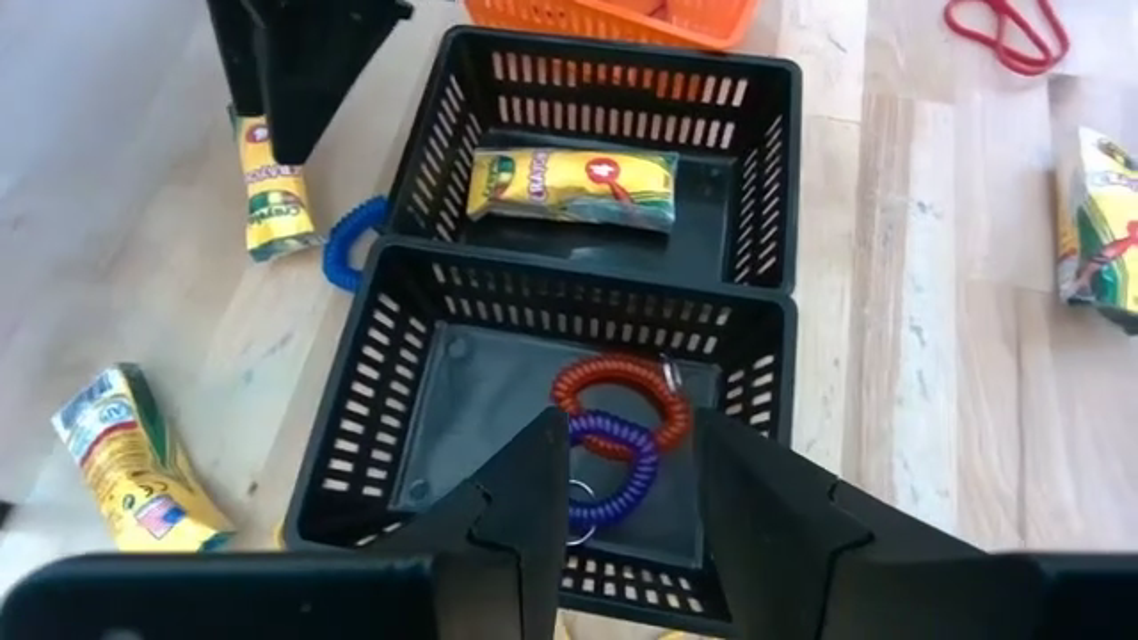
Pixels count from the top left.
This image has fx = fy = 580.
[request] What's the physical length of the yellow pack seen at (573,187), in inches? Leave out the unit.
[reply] 3.7
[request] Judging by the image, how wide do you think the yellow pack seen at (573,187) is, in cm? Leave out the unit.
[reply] 3.3
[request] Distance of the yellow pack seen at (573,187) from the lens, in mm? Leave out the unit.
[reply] 256
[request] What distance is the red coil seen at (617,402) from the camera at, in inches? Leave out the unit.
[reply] 9.5
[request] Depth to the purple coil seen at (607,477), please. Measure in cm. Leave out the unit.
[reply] 23.2
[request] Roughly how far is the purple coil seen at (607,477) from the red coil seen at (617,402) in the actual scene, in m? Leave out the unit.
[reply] 0.031
